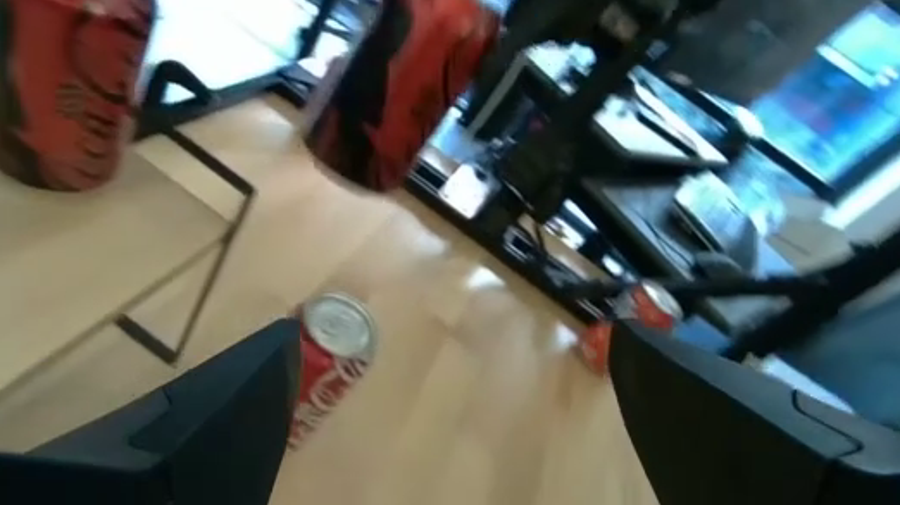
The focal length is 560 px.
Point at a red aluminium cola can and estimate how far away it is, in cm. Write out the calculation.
Pixel: (425, 45)
Edge pixels: (356, 48), (452, 103)
Span in the image = √((452 - 356)² + (103 - 48)²) = 111 px
Actual span ≈ 5.9 cm
Distance = focal length × actual span / span in the image = 560 × 5.9 / 111 = 29.8 cm
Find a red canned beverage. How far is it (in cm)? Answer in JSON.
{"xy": [337, 321], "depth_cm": 36.6}
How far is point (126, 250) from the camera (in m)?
0.29
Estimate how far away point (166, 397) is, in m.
0.07
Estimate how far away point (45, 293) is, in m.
0.25
